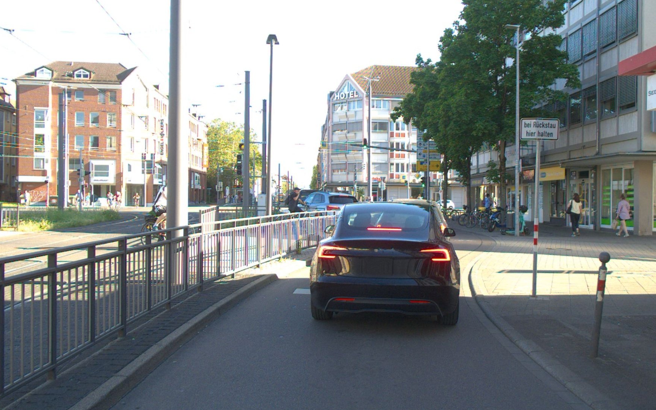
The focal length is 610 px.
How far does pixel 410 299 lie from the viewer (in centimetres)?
675

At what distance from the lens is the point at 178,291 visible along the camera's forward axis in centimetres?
783

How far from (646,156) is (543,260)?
39.2 feet

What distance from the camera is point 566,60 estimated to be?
27353 millimetres

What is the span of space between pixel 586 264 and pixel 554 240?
8196mm

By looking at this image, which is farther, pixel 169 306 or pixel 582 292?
pixel 582 292

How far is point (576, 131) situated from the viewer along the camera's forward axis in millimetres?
31608

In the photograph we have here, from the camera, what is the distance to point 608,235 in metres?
24.5

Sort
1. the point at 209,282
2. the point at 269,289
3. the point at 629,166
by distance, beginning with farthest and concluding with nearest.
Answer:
the point at 629,166, the point at 269,289, the point at 209,282

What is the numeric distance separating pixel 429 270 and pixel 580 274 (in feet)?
21.3

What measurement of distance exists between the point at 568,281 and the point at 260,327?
640 centimetres

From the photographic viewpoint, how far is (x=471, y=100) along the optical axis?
27569 millimetres

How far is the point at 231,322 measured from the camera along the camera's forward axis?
24.2 ft

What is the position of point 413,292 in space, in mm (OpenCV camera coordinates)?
(951, 926, 6751)

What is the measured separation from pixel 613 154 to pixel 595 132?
587 cm

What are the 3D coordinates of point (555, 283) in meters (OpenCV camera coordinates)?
(4.08, 1.34, 10.84)

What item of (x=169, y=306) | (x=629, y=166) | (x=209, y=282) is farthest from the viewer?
(x=629, y=166)

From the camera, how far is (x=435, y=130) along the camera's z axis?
34035 mm

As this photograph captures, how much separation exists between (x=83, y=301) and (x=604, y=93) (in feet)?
94.7

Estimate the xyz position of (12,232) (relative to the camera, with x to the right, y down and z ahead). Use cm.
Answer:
(-1126, 94, 2211)

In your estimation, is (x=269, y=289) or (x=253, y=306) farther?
(x=269, y=289)

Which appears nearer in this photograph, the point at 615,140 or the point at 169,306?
the point at 169,306

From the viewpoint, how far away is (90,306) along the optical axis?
5.24 m
